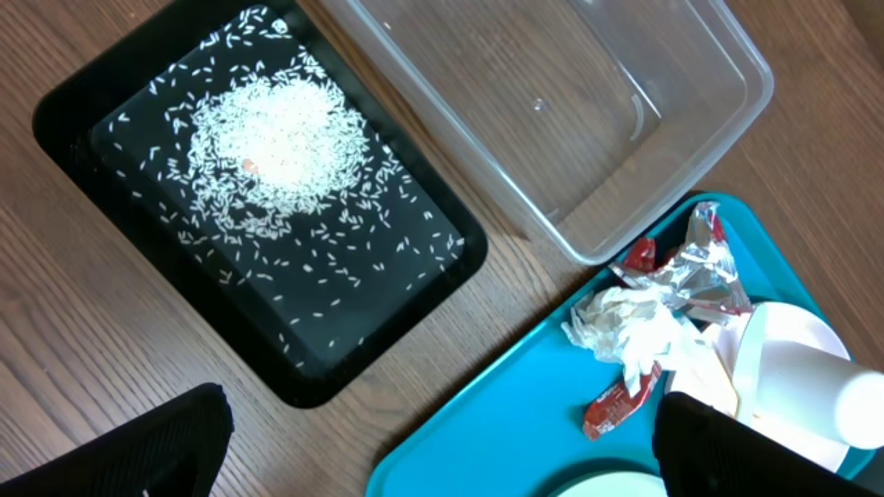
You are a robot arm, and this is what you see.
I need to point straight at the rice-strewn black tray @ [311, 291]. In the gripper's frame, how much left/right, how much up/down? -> Left: 102 millimeters, down: 110 millimeters.
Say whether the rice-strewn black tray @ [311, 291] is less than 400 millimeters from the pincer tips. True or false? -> True.
